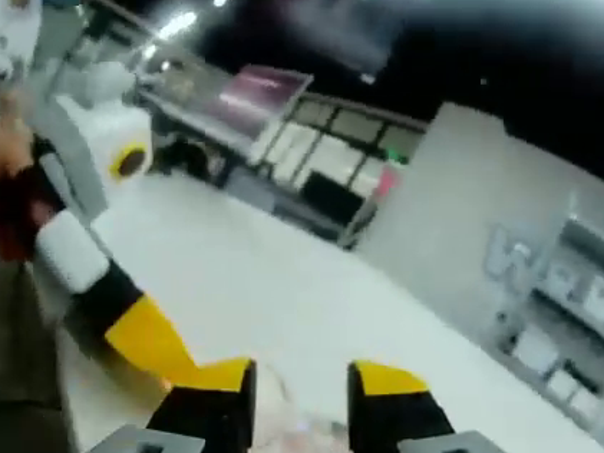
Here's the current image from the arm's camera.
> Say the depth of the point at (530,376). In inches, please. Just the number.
58.2
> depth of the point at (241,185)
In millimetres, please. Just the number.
2465
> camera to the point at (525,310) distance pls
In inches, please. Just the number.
74.1
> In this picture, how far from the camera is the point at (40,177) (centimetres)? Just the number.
10.8
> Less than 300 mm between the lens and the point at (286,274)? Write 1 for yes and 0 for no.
0
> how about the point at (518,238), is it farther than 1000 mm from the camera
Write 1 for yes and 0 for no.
1
